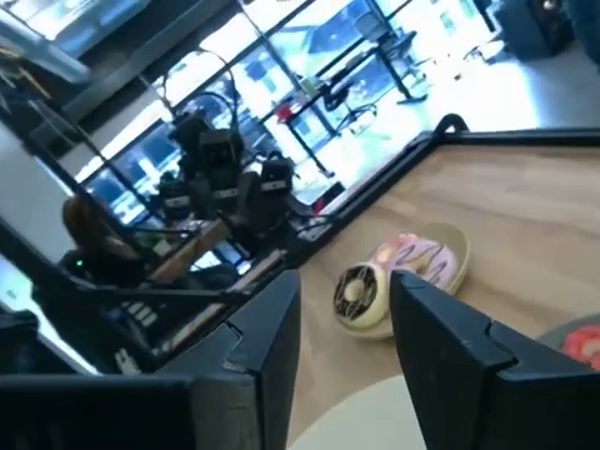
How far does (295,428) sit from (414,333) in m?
0.42

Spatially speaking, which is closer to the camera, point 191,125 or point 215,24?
point 191,125

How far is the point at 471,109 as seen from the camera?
10.770 feet

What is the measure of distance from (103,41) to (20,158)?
1.43 meters

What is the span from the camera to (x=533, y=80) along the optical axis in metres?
2.92

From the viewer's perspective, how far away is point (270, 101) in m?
4.52

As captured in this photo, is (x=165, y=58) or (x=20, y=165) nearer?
(x=20, y=165)

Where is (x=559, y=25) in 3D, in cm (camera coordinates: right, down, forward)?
(193.9, -148.9, 293.9)

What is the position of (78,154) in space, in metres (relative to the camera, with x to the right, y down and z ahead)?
(-2.166, -0.690, 4.035)

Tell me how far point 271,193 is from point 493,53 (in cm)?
412.4

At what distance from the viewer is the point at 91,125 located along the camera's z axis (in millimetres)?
4361

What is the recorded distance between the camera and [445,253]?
46.2 cm

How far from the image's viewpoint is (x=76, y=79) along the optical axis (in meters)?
4.00

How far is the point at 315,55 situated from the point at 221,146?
4311mm

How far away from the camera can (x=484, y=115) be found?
9.978ft

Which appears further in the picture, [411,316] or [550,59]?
[550,59]

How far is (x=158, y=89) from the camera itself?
14.489 feet

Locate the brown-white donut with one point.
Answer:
(358, 296)
